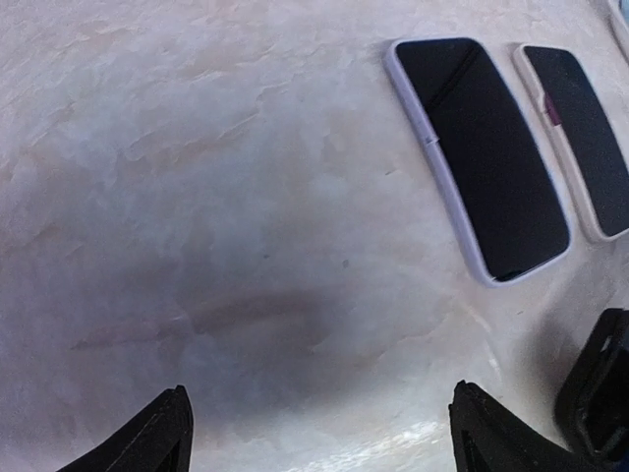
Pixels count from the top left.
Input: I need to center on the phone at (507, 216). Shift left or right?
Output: right
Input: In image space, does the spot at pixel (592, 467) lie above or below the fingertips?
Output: below
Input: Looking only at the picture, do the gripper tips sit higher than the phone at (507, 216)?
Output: no
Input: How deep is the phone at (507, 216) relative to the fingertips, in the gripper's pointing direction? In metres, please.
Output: 0.089
